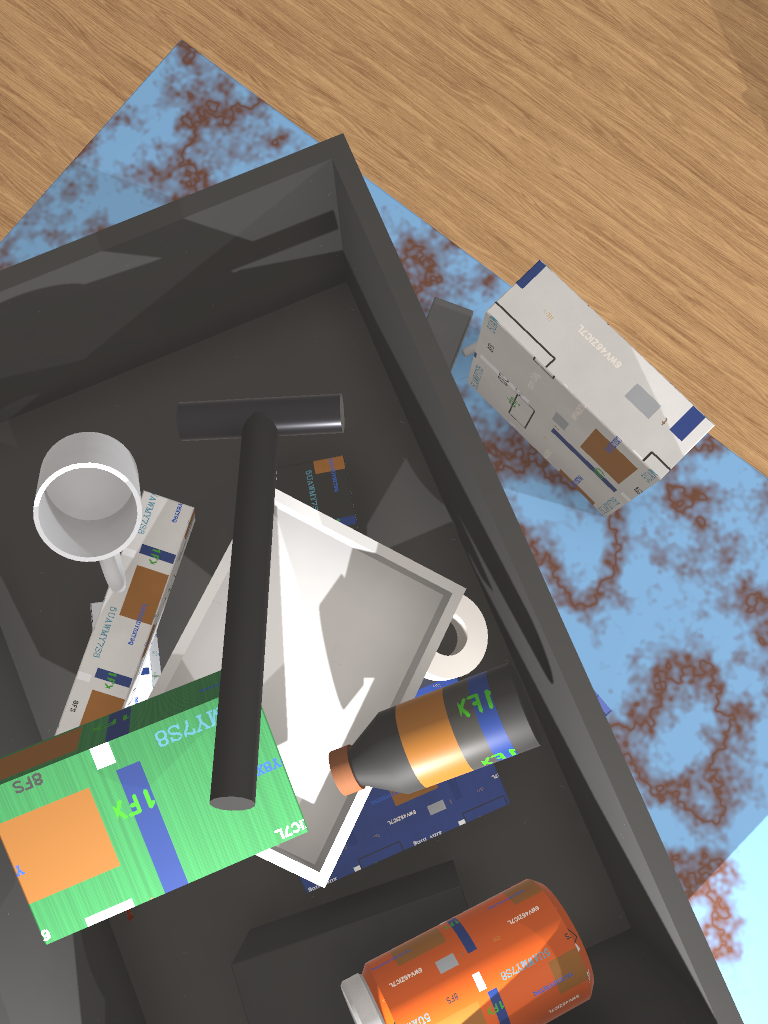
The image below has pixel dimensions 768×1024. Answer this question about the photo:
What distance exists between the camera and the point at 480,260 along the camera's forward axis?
1674mm

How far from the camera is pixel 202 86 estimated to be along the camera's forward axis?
0.916 metres

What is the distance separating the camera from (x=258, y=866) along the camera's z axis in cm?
81.5

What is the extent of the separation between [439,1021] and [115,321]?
527 millimetres

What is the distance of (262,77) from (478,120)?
367 mm

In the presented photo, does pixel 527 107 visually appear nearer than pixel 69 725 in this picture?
No

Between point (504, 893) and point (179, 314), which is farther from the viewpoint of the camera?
point (179, 314)

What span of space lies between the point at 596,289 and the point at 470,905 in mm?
1118

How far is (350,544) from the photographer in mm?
725

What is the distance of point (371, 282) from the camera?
2.403 ft

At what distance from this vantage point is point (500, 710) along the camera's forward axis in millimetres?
632

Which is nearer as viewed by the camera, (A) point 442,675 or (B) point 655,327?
(A) point 442,675

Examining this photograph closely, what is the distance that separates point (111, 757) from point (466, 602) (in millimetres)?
282

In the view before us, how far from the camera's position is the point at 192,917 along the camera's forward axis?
81.0 cm

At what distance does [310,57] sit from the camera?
1728mm

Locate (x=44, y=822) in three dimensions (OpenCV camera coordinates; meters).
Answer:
(-0.193, 0.176, 0.588)

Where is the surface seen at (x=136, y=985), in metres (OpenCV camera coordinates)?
(-0.192, 0.367, 0.802)
